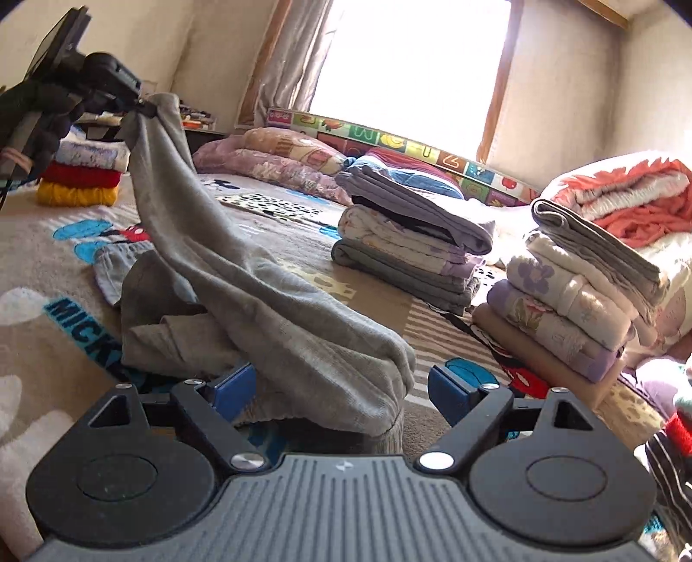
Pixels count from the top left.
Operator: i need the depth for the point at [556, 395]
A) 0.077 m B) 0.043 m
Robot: A
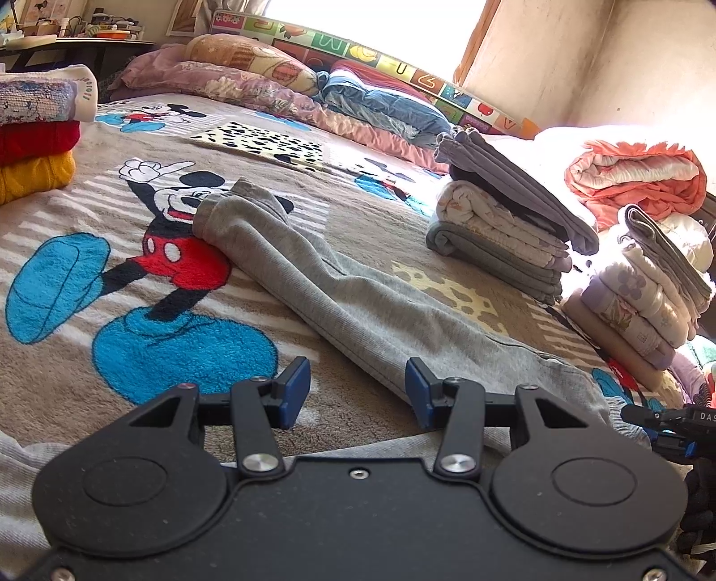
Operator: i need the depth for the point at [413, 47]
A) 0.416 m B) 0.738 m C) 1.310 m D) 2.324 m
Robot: C
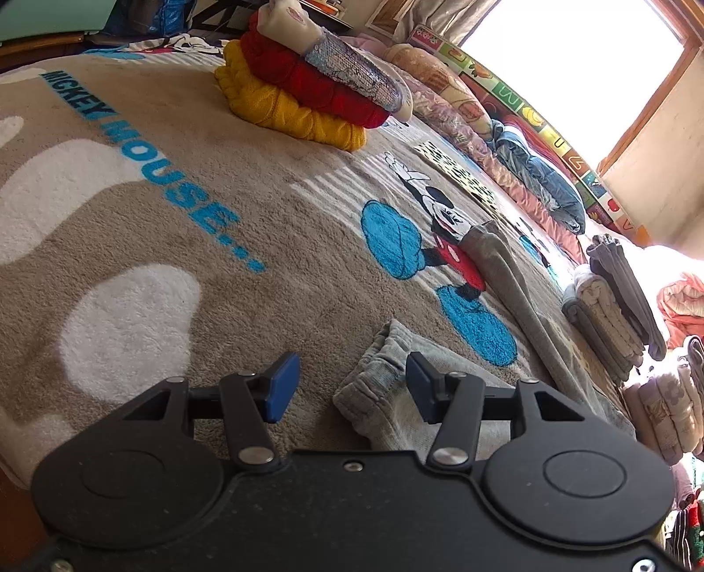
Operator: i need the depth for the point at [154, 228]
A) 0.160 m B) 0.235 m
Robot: A
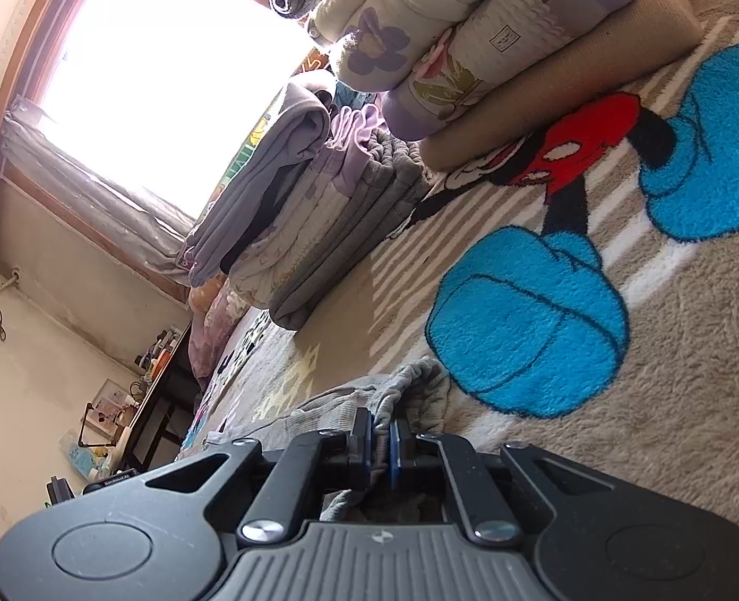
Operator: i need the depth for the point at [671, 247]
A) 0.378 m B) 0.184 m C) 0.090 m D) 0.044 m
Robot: C
